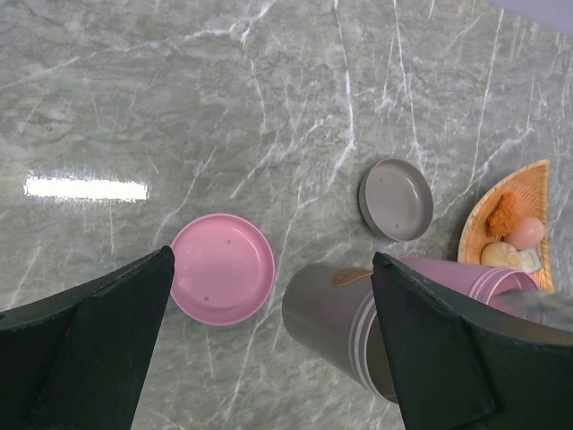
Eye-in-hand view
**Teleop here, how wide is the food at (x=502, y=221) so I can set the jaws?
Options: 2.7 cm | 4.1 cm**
4.1 cm

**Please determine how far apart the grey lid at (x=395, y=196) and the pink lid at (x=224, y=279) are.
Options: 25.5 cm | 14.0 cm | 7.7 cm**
25.5 cm

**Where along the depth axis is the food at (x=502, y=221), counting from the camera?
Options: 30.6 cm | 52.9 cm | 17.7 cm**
52.9 cm

